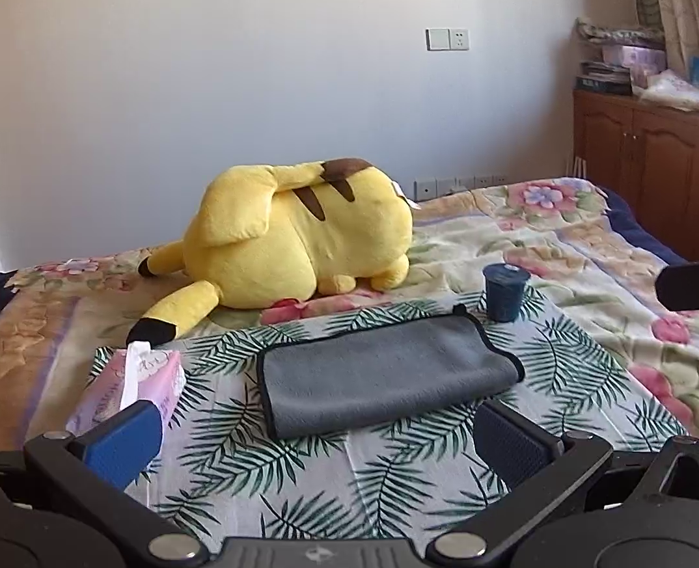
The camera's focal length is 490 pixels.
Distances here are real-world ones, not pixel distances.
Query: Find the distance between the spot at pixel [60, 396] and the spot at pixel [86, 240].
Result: 1.278 m
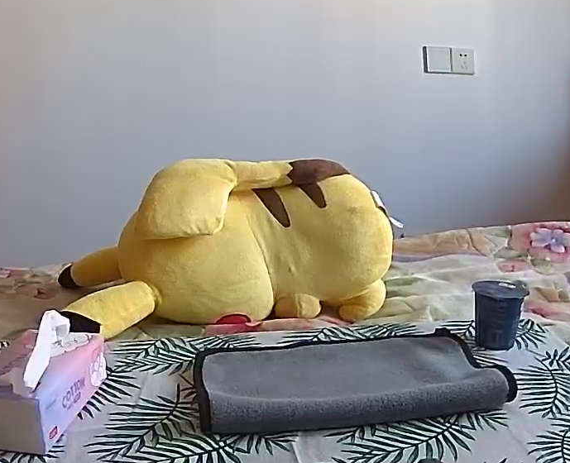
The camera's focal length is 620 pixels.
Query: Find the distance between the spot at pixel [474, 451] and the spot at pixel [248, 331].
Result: 0.368 m
